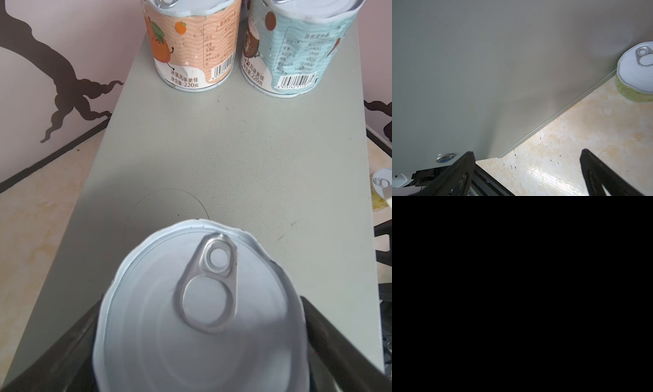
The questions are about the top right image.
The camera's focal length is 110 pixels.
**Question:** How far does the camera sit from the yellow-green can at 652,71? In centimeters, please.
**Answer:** 14cm

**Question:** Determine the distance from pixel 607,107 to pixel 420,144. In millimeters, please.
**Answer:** 307mm

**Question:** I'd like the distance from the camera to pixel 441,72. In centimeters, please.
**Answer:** 9cm

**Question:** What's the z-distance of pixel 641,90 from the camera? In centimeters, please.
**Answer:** 15cm

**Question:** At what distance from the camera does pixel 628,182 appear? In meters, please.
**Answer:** 0.18m

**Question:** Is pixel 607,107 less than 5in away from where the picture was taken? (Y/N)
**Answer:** N

